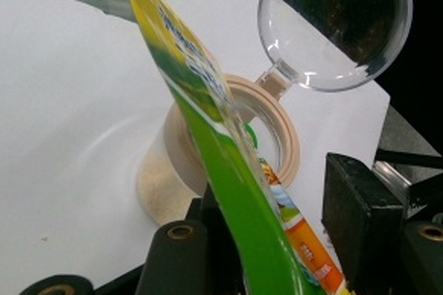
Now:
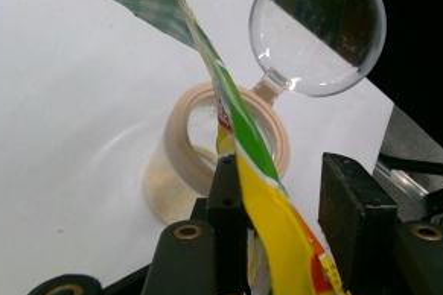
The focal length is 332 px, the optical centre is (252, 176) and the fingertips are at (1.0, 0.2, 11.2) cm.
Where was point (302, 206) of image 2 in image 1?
[303, 205]
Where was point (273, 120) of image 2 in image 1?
[281, 117]
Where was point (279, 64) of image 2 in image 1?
[289, 56]
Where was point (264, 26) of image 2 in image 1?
[273, 12]
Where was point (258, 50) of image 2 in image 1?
[266, 41]
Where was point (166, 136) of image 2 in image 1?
[165, 130]
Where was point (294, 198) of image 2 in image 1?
[296, 197]
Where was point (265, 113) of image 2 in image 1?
[273, 108]
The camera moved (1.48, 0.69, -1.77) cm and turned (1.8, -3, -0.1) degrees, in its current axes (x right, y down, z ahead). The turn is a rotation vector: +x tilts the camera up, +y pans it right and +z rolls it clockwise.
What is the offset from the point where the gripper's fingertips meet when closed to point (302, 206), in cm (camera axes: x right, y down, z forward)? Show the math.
Match in image 1: (303, 205)
Lens distortion: small
Corrected for the turn = (303, 205) rotated by (-1.8, 3, 0.1) degrees = (321, 216)
Parallax in x = 321 - 302 = 19 px
Pixels from centre = 321 - 252 = 69 px
Depth = (focal length × move right - pixels from centre × move ahead) / parallax = (332 × 1.48 - 69 × (-1.77)) / 19 = (491.36 - (-122.13)) / 19 = 613.49 / 19 = 32.3 cm
Right of the camera = (x - centre x) × depth / focal length = (302 - 252) × 32.3 / 332 = 4.9 cm
Down from the camera = (y - centre y) × depth / focal length = (206 - 176) × 32.3 / 332 = 2.9 cm
Offset = (right, down, depth) - fingertips = (4.9, 2.9, 32.3) - (1.0, 0.2, 11.2) = (3.9, 2.7, 21.1) cm
Between the fingers? no
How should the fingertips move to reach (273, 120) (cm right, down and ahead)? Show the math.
Match in image 1: (281, 117)
Lens distortion: small
Corrected for the turn = (281, 117) rotated by (-1.8, 3, 0.1) degrees = (299, 127)
Parallax in x = 299 - 273 = 26 px
Pixels from centre = 299 - 252 = 47 px
Depth = (focal length × move right - pixels from centre × move ahead) / parallax = (332 × 1.48 - 47 × (-1.77)) / 26 = (491.36 - (-83.19)) / 26 = 574.55 / 26 = 22.1 cm
Right of the camera = (x - centre x) × depth / focal length = (273 - 252) × 22.1 / 332 = 1.4 cm
Down from the camera = (y - centre y) × depth / focal length = (120 - 176) × 22.1 / 332 = -3.7 cm
Offset = (right, down, depth) - fingertips = (1.4, -3.7, 22.1) - (1.0, 0.2, 11.2) = (0.4, -3.9, 10.9) cm
Between the fingers? no
